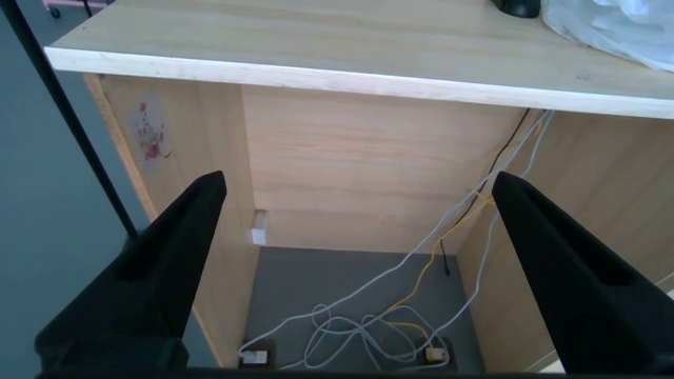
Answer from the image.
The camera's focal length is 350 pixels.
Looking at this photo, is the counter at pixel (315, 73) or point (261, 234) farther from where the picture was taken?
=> Point (261, 234), it's more distant.
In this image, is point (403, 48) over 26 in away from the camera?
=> No
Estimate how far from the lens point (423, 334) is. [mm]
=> 1114 mm from the camera.
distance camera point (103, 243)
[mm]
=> Maybe 1233 mm.
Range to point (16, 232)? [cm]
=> 123 cm.
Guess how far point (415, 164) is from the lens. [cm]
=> The camera is 100 cm from point (415, 164).
